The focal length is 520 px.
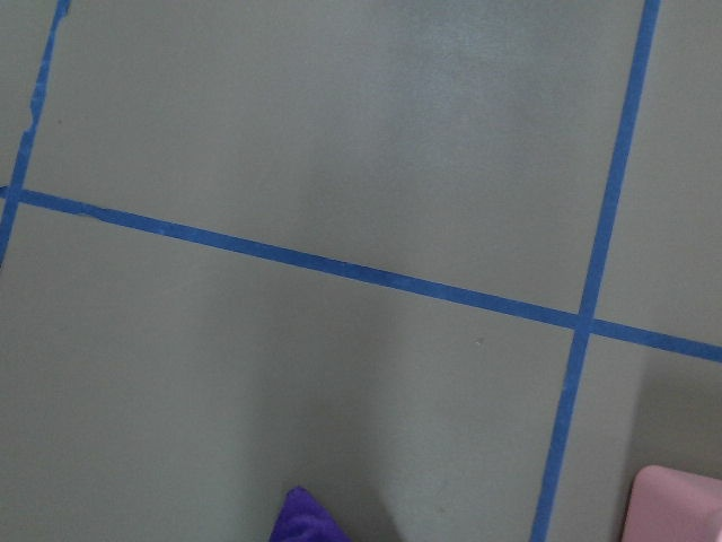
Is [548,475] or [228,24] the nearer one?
[548,475]

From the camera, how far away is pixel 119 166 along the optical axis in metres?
0.365

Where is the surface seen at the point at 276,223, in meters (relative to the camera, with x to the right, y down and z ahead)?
(-0.058, -0.032, 0.356)

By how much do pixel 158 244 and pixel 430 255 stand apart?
18.7cm

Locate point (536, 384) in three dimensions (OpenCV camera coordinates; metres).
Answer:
(0.113, 0.075, 0.340)

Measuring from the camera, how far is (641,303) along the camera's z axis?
1.109 feet

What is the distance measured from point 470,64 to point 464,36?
0.020m

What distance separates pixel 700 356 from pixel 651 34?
214 mm

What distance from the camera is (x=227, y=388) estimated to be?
1.160 feet

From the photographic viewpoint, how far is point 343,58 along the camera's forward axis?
358 mm

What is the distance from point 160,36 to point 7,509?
34.7 centimetres

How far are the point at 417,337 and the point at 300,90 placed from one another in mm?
186

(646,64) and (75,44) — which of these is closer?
(646,64)

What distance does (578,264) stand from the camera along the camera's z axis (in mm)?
342

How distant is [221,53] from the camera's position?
0.364 metres

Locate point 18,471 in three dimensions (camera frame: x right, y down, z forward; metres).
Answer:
(-0.239, 0.140, 0.360)

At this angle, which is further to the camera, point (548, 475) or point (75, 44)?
point (75, 44)

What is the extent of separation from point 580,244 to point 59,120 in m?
0.371

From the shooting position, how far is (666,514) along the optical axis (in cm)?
28.1

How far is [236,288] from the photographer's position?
35.6cm

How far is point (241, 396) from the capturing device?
353 mm
